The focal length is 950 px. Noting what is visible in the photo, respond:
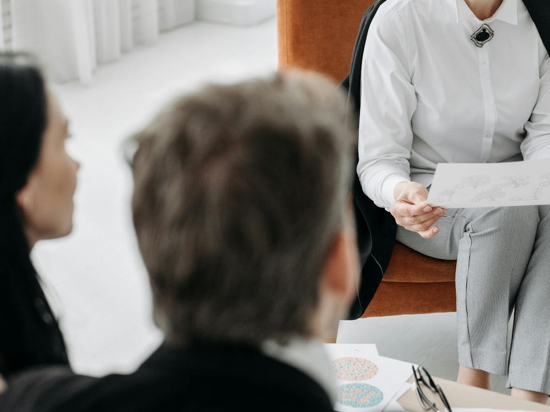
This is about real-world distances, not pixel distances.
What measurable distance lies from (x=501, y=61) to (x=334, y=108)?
1.30 meters

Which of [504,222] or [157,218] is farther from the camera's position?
[504,222]

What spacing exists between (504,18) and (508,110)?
0.19 meters

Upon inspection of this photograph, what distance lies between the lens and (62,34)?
396 centimetres

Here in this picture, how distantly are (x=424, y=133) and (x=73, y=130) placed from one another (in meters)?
1.92

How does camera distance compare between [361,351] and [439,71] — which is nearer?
[361,351]

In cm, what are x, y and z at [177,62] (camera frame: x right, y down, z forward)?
(-44, -65, 430)

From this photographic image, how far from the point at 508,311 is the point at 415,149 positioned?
38cm

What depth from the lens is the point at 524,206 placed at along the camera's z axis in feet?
6.12

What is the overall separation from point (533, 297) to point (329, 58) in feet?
2.48

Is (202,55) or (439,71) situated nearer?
(439,71)

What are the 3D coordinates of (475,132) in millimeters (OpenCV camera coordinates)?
(413, -153, 1977)

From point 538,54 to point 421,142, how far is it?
0.30 metres

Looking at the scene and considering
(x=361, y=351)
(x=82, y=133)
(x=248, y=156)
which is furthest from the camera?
(x=82, y=133)

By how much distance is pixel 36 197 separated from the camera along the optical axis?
3.49 ft

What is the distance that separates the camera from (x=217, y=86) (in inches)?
29.0

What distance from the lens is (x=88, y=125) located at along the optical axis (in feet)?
11.7

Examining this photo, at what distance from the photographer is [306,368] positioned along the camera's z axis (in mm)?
788

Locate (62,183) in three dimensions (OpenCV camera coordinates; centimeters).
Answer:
(-25, -3, 110)

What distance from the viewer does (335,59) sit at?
89.5 inches

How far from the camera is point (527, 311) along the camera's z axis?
1893 millimetres

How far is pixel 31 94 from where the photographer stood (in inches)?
40.4

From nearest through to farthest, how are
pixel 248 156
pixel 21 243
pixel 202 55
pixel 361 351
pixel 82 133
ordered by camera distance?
pixel 248 156, pixel 21 243, pixel 361 351, pixel 82 133, pixel 202 55
